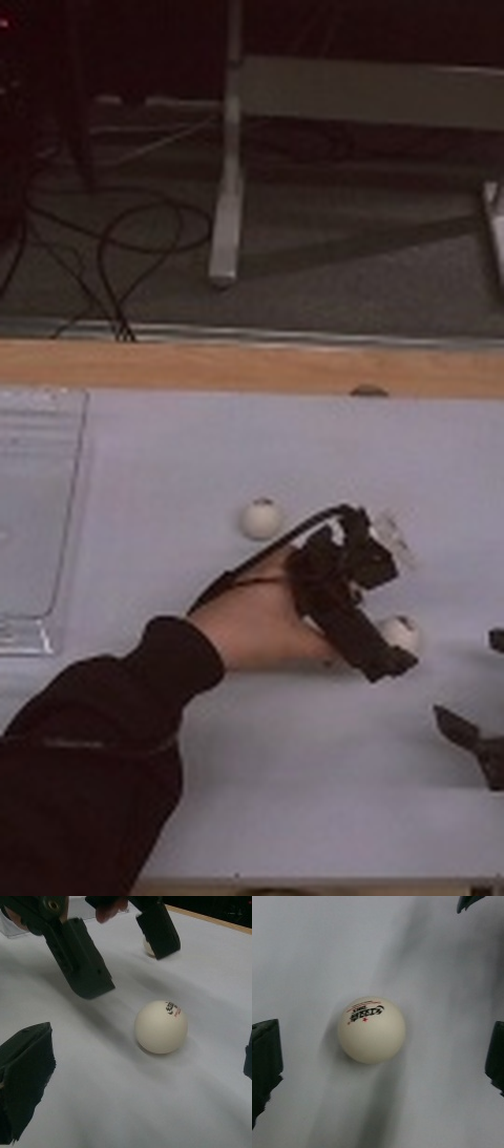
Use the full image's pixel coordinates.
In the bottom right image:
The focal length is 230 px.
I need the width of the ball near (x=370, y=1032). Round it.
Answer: ~4 cm
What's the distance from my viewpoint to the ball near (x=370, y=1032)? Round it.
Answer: ~12 cm
